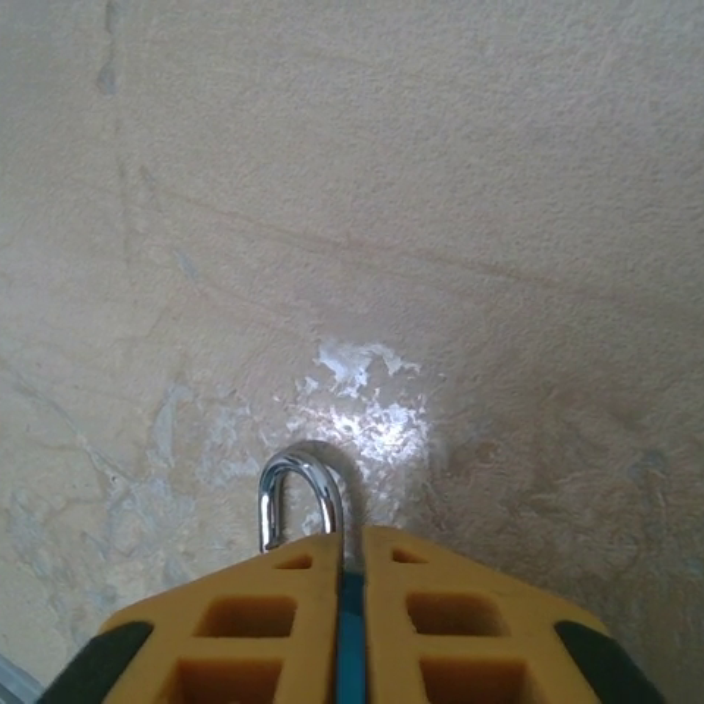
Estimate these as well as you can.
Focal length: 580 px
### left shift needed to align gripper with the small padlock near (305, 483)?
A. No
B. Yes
B

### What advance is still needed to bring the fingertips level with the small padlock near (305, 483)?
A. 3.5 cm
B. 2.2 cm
B

